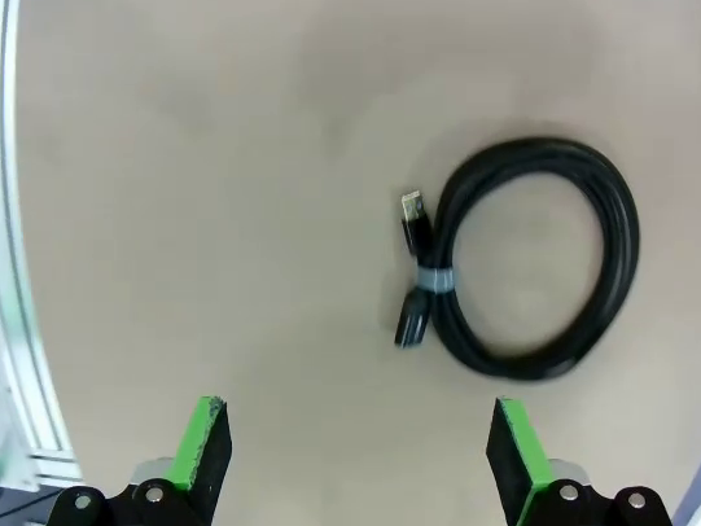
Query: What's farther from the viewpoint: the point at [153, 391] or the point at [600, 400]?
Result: The point at [600, 400].
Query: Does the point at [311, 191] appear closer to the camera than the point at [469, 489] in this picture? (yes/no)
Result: Yes.
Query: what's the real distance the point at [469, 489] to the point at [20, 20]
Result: 43.3 cm.
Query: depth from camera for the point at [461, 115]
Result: 24.0 cm.
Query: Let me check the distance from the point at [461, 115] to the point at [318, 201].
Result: 9.0 cm.
